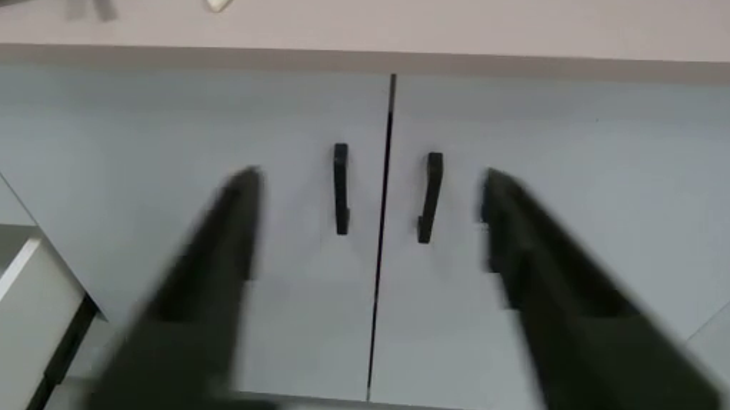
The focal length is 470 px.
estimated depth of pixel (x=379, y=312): 61.1 cm.
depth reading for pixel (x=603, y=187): 43.0 cm.
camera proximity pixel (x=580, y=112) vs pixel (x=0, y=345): Pixel (x=580, y=112).
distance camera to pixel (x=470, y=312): 59.7 cm.
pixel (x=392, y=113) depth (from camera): 38.3 cm.
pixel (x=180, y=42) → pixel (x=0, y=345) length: 42.5 cm.
